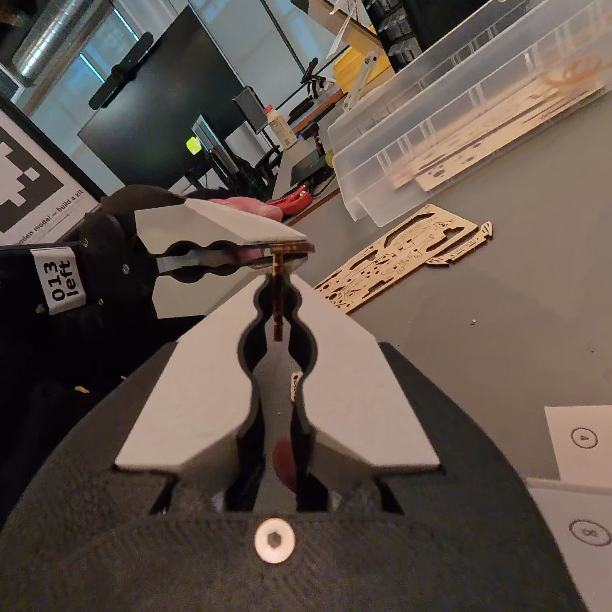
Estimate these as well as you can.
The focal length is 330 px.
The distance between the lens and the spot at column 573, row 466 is 4.6 in.
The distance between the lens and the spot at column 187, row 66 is 120.6 in.
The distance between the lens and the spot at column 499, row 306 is 8.9 in.
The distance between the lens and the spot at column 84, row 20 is 137.7 in.
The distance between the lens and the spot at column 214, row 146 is 66.8 in.
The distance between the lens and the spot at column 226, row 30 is 159.9 in.
